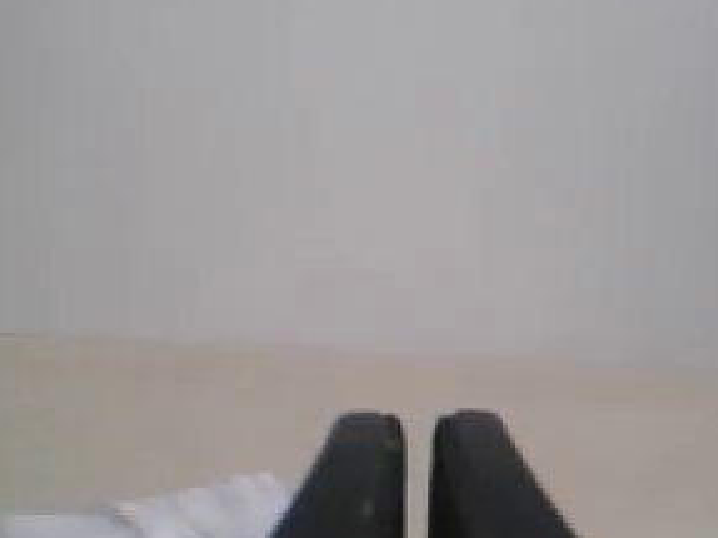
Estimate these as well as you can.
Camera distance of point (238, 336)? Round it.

It's 70 centimetres away.

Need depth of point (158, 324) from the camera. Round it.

69 centimetres from the camera.

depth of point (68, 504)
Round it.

Roughly 55 centimetres.

